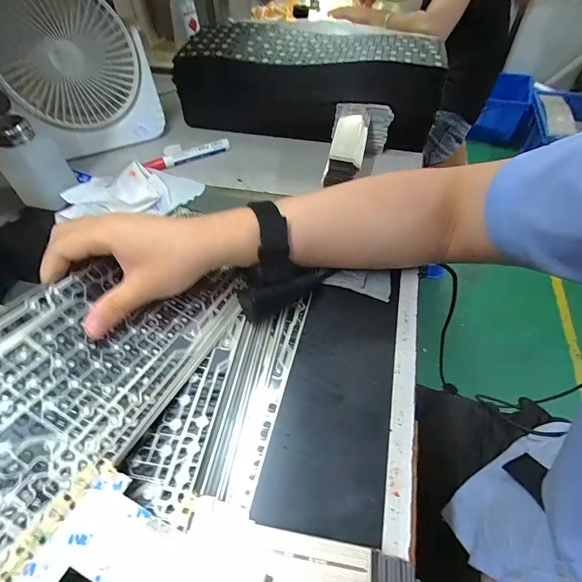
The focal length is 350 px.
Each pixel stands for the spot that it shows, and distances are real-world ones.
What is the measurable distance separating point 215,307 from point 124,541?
0.178 m

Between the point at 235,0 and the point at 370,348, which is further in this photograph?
the point at 235,0

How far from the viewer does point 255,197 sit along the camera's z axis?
459 millimetres

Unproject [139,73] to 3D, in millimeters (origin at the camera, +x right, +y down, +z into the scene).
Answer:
(-212, -306, 488)

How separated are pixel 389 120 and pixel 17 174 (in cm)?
47.8

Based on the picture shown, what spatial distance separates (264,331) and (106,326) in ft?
0.422

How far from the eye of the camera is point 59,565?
0.185 metres

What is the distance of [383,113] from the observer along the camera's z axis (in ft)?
1.551

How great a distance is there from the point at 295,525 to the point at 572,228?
271mm

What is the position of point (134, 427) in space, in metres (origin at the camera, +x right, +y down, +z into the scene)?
(-0.108, 0.095, 0.241)

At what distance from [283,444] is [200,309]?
0.136 m

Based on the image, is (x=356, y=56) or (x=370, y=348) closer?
(x=370, y=348)

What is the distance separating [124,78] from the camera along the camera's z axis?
48.4cm

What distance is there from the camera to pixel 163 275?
10.75 inches

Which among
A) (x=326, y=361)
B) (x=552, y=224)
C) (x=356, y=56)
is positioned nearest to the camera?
(x=552, y=224)

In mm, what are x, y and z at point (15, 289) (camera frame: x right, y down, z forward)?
(-288, -1, 362)

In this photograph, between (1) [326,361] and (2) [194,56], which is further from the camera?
(2) [194,56]

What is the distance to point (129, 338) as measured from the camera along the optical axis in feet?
0.910

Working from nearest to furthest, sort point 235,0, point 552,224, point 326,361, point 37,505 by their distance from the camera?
point 37,505 → point 552,224 → point 326,361 → point 235,0

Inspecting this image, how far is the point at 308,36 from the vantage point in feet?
1.716

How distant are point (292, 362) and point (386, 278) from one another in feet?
0.428

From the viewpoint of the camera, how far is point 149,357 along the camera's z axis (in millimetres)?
274

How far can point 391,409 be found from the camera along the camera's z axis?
0.902 ft
